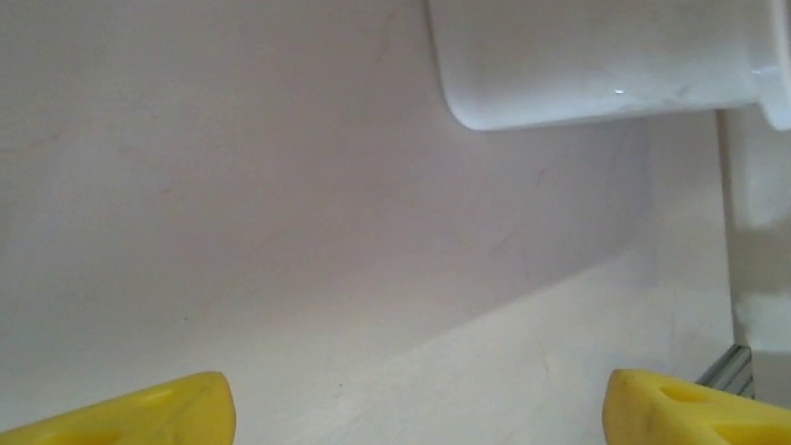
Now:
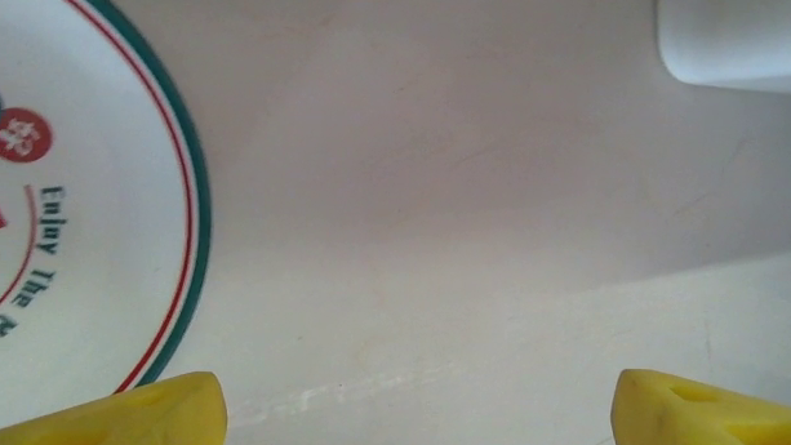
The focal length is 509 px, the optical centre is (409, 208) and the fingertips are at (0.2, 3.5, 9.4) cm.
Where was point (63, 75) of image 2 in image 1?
out of view
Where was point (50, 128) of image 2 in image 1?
out of view
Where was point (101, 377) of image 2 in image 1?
out of view
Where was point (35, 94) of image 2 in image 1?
out of view
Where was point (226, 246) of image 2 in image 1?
out of view
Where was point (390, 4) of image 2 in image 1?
[140, 104]
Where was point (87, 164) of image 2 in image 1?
out of view
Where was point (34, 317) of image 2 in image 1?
out of view
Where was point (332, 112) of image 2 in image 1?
[81, 232]
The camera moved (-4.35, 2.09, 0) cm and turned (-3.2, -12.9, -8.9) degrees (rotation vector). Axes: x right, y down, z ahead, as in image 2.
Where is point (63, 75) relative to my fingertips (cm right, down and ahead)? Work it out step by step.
Match in image 1: out of view, so can't triangulate
Depth by eye ~ 15.3 cm
Right of the camera = (x - centre x) * depth / focal length = (63 - 409) * 15.3 / 509 = -10.4 cm
Down from the camera = (y - centre y) * depth / focal length = (75 - 208) * 15.3 / 509 = -4.0 cm
Offset = (right, down, depth) - fingertips = (-10.4, -4.0, 15.3) - (0.2, 3.5, 9.4) = (-10.6, -7.5, 5.9) cm
Is that point where the fingertips would close? no
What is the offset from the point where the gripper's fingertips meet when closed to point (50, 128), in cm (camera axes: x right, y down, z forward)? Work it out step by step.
Match in image 1: out of view, so can't triangulate
Depth by eye ~ 15.5 cm
Right of the camera ~ -11.1 cm
Down from the camera ~ -2.5 cm
Offset = (right, down, depth) - fingertips = (-11.1, -2.5, 15.5) - (0.2, 3.5, 9.4) = (-11.3, -6.0, 6.1) cm
Is that point where the fingertips would close? no
